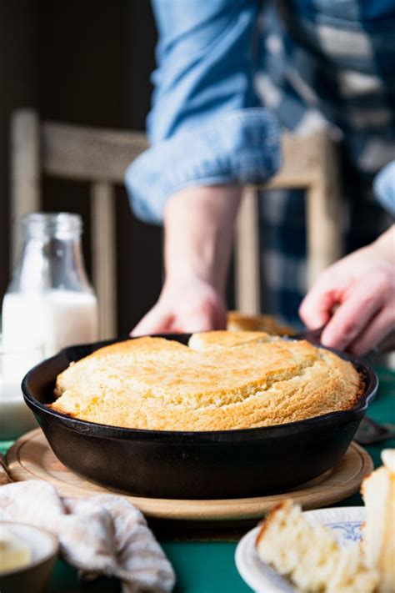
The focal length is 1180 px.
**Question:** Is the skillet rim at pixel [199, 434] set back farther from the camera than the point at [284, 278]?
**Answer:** no

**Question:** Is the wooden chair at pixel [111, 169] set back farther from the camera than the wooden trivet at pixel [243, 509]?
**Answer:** yes

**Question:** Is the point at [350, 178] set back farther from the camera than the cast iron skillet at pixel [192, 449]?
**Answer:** yes

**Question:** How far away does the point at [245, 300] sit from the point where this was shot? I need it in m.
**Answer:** 1.928 m

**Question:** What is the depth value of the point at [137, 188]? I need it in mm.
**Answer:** 1539 mm

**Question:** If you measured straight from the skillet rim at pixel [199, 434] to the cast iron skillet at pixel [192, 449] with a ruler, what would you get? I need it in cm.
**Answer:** 1.5 cm

